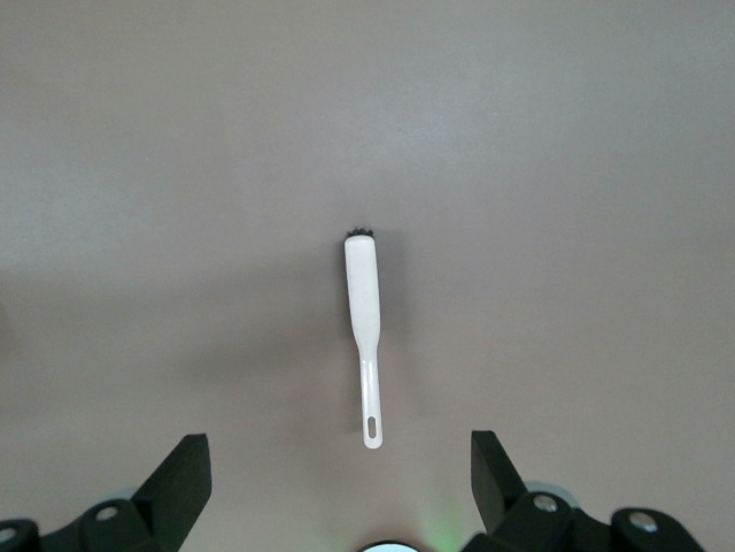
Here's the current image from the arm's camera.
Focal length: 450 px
(1) Distance, pixel (357, 435) to the brush at pixel (365, 335)?
Solution: 17.8 cm.
(2) please estimate depth for the brush at pixel (365, 335)
Solution: 59.9 cm.
(3) Of pixel (432, 470) and pixel (567, 175), which lies nearer to the camera?
Solution: Pixel (567, 175).
(4) What's the camera's distance to pixel (138, 110)?
Solution: 57.2 cm.
(5) How far into the scene is pixel (357, 435), counting from the camera?
Solution: 67.3 cm.
(6) What's the z-distance of pixel (319, 362) from the camera?
Solution: 64.8 cm.
(7) depth of pixel (678, 106)
Solution: 57.1 cm.
